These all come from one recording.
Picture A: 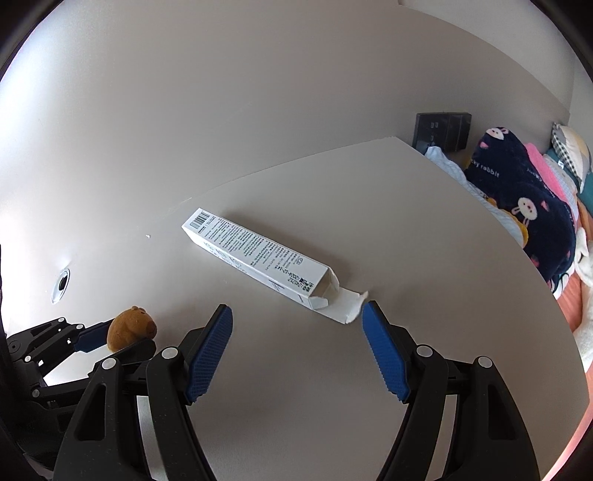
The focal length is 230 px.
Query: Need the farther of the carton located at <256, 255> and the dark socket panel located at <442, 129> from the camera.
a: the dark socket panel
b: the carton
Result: a
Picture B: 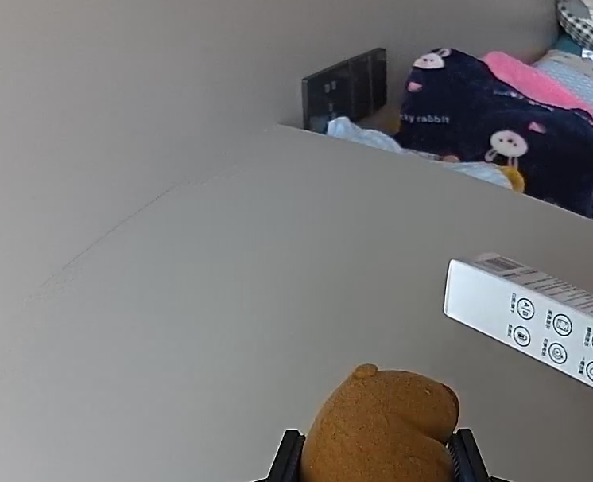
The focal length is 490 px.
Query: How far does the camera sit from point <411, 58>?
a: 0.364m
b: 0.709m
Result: b
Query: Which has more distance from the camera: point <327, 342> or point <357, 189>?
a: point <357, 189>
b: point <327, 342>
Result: a
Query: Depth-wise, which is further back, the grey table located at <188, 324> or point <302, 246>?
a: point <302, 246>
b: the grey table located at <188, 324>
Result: a
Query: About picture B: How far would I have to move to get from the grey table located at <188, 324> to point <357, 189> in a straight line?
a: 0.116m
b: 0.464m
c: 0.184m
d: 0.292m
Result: c
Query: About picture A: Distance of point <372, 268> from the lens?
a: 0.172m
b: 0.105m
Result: a
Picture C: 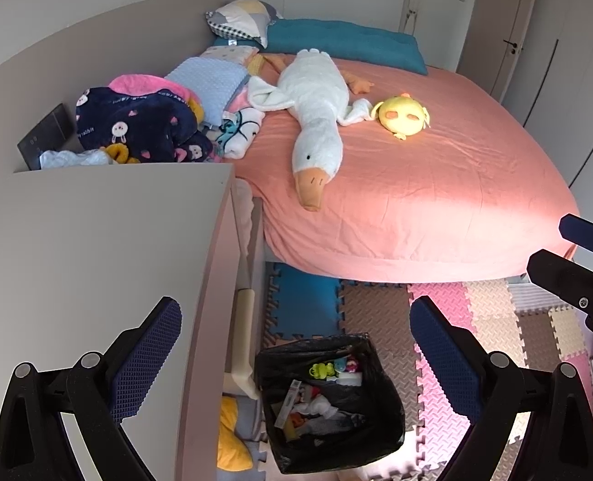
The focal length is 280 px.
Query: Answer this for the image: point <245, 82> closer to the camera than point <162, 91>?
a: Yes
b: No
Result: b
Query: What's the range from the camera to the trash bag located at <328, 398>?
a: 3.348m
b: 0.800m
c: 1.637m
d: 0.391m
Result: b
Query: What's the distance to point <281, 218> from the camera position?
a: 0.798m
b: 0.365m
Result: a
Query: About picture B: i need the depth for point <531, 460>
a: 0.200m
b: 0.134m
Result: a
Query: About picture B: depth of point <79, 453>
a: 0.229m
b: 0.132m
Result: a
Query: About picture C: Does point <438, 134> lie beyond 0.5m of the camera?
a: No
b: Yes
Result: b
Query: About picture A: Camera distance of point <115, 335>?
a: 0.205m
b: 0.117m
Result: b
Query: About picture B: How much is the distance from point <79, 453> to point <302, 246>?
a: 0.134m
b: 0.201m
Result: b
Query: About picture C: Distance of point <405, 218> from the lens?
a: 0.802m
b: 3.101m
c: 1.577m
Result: a
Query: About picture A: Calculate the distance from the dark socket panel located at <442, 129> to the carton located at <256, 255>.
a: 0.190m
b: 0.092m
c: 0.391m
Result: c
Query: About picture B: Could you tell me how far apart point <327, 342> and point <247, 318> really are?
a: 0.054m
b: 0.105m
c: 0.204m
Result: a
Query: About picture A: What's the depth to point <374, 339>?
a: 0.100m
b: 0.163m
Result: a
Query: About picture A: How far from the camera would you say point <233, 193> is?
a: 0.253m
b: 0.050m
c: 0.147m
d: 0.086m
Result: a
